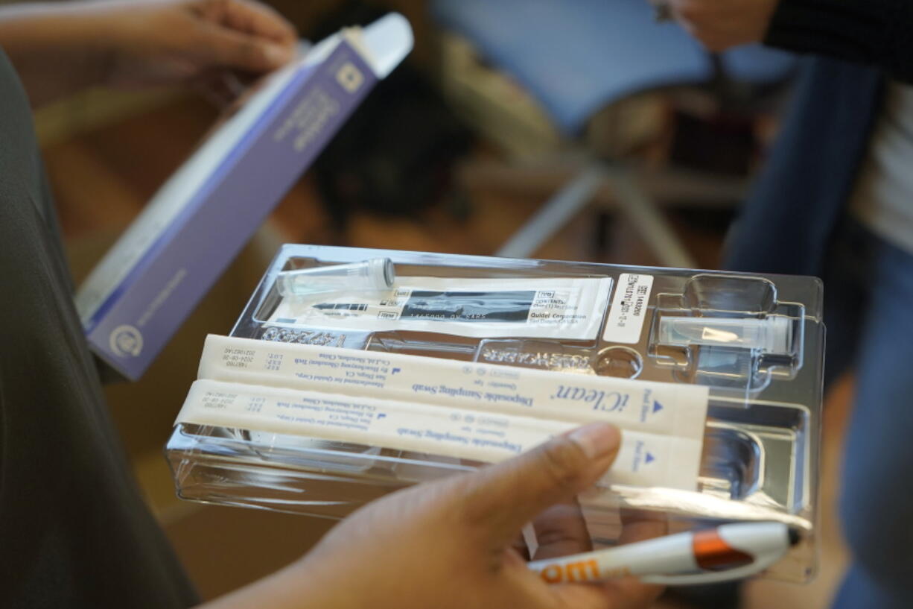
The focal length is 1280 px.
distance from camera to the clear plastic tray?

44.8 cm

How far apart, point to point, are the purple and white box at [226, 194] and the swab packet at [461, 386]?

16.8 cm

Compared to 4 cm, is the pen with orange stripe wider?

no

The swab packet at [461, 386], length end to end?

16.9 cm

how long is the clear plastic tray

22.2 cm

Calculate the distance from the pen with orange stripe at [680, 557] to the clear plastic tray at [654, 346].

8.5 cm

